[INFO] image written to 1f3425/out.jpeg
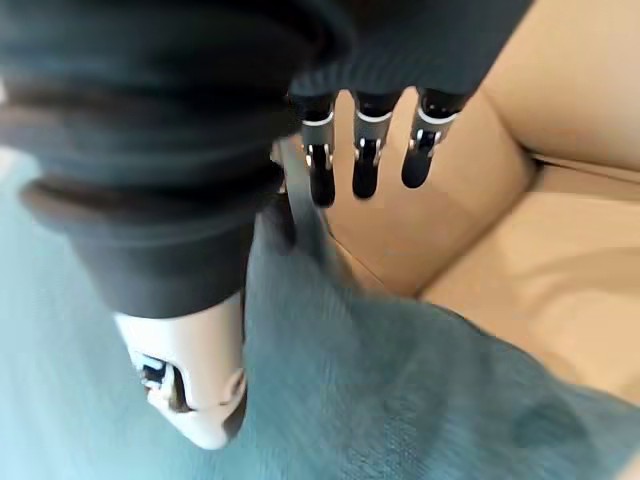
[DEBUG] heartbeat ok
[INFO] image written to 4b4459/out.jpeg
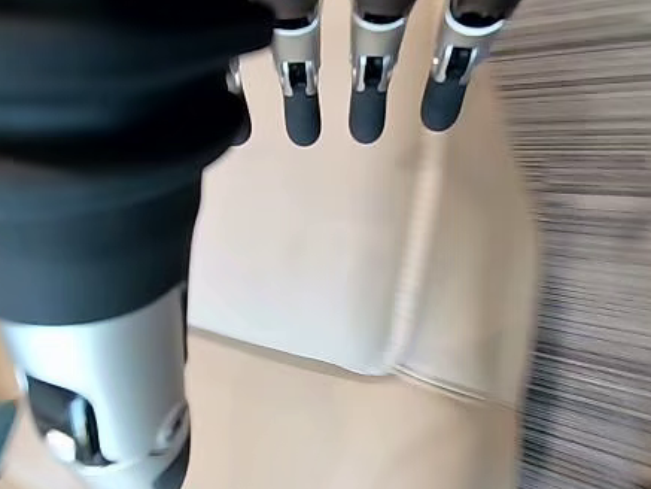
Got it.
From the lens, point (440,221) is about 25.4 cm away.
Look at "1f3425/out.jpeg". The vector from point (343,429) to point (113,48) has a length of 13.6 cm.
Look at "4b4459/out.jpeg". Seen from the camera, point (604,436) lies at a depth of 54.7 cm.
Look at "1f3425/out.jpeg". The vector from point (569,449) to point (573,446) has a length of 0.2 cm.
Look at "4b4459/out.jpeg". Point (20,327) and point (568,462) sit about 62.9 cm from each other.
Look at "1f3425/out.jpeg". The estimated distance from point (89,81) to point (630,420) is 21.7 cm.
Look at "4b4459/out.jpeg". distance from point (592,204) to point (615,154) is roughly 7.2 cm
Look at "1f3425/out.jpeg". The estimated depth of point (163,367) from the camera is 6.1 cm.
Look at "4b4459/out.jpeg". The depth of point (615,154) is 62.5 cm.
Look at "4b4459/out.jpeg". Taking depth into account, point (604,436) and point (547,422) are 5.4 cm apart.
